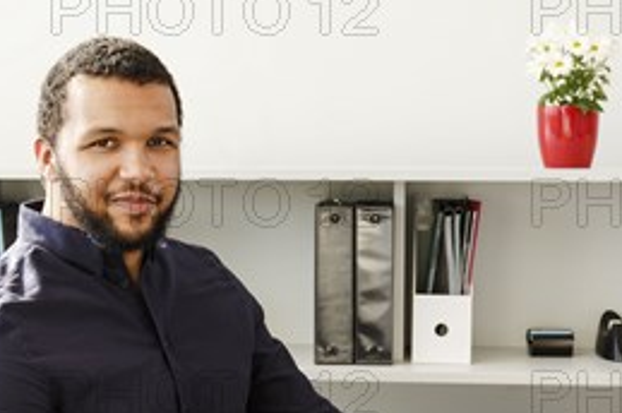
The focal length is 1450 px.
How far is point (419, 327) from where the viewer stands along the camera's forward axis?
285cm

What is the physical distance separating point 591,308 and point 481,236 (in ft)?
0.91

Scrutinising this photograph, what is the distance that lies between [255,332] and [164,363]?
0.89ft

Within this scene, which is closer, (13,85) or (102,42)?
(102,42)

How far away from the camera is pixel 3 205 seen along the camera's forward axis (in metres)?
2.97

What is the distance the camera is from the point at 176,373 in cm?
195

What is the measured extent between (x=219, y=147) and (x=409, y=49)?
455 mm

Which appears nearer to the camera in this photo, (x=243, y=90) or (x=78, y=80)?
(x=78, y=80)

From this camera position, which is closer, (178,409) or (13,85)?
(178,409)

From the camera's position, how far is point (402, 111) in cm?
310

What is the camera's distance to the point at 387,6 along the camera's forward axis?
10.1 ft

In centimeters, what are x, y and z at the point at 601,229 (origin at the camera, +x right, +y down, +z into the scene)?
(61, 5, 307)

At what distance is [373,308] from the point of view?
9.23ft

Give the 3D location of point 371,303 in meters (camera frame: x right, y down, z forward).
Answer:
(0.12, 0.19, 2.82)

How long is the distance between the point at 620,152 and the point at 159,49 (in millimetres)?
1001

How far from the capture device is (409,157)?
3.10m

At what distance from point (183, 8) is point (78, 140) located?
1218 millimetres

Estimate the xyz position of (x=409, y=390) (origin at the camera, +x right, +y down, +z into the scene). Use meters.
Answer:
(0.21, 0.40, 3.14)

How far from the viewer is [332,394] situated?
314 centimetres

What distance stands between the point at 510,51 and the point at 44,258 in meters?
1.43

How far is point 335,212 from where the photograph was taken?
2.82 m
